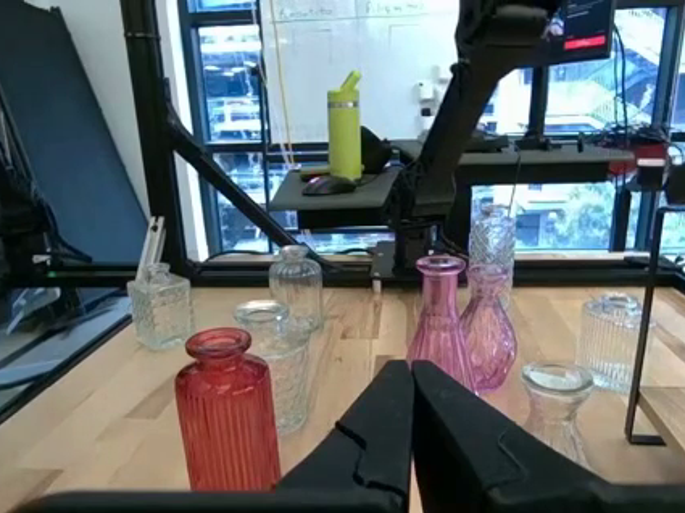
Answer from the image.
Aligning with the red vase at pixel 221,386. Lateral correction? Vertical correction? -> left by 8.6 centimeters, then down by 8.7 centimeters
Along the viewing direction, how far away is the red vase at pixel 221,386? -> 27.3 centimeters
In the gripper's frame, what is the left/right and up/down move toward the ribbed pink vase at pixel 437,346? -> right by 4.2 centimeters, then down by 11.6 centimeters
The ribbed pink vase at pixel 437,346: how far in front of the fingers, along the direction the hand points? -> 24.9 centimeters
